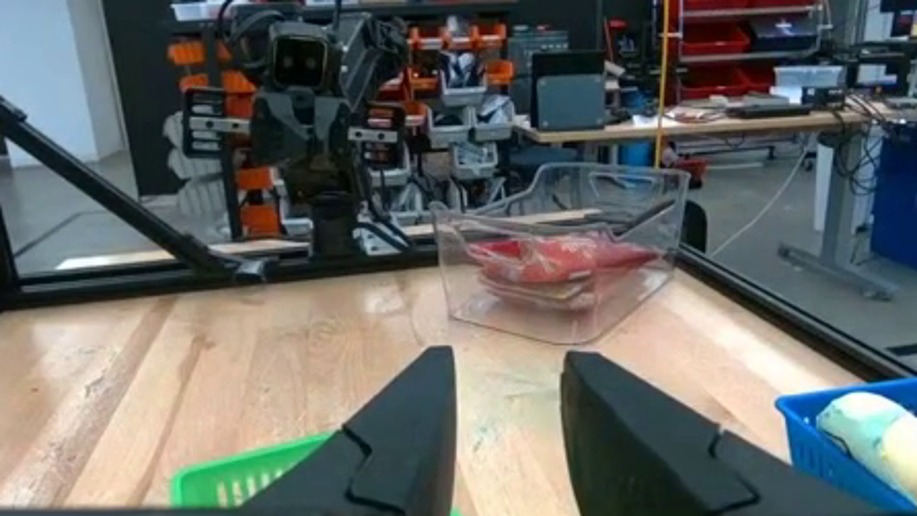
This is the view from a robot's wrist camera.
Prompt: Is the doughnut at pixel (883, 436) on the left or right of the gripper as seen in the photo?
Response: right

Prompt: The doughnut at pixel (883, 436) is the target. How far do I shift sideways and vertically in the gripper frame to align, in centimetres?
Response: 18.1 to the right / 11.7 down

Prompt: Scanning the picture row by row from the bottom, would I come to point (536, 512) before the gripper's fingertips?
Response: yes

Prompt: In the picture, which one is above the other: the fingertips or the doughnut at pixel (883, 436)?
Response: the fingertips

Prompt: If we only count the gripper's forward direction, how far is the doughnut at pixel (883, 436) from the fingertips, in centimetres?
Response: 14.2

